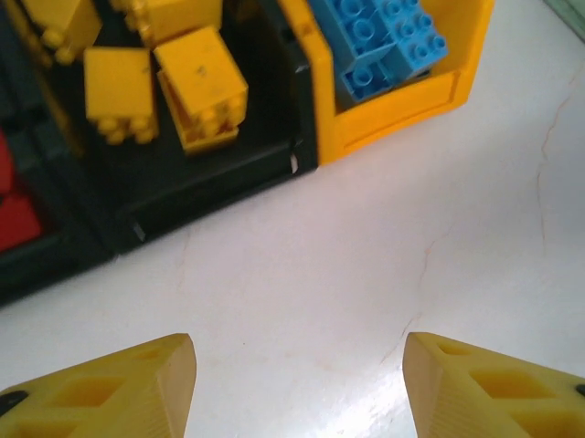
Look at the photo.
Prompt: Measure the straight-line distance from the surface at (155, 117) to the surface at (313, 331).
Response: 16.2 centimeters

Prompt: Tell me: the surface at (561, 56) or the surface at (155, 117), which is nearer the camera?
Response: The surface at (155, 117)

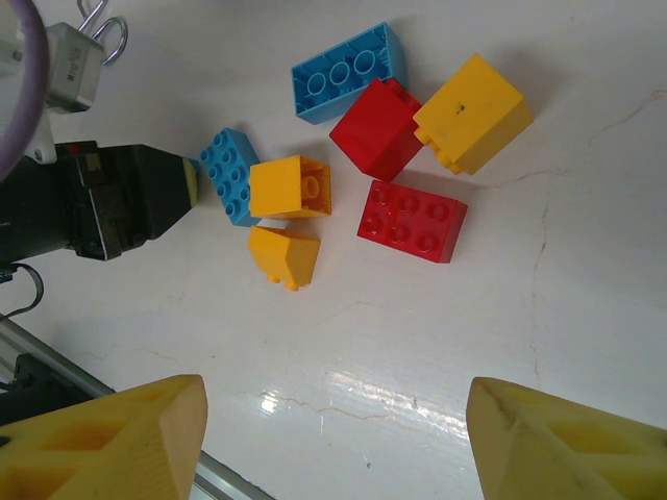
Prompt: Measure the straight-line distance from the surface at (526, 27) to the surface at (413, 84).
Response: 6.0 centimeters

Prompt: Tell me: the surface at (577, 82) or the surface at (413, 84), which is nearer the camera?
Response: The surface at (577, 82)

